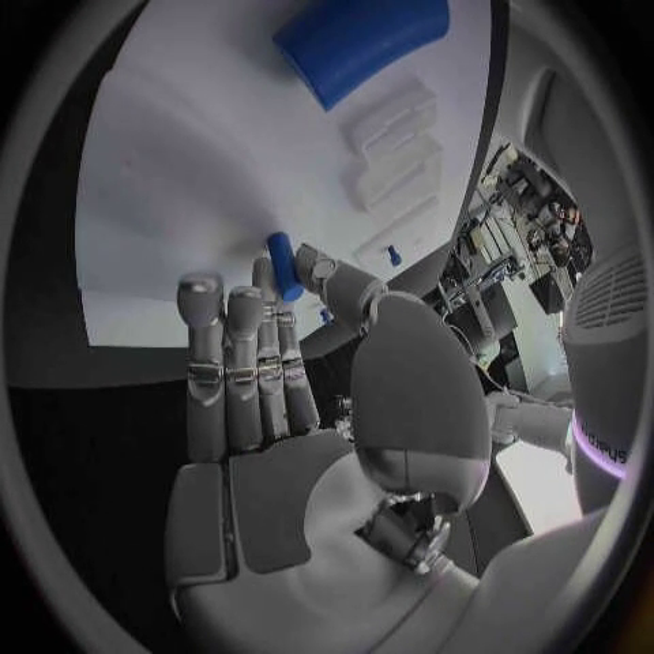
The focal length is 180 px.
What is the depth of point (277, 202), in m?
0.113
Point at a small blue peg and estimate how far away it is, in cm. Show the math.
Location: (282, 263)
Opposite edges: (275, 233), (293, 300)
Apparent size = sqrt((293 - 275)^2 + (300 - 233)^2) = 69 px
True size: about 4.3 cm
Depth = focal length * true size / apparent size = 180 * 4.3 / 69 = 11.2 cm
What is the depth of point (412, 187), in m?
0.141
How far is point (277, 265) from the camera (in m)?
0.118
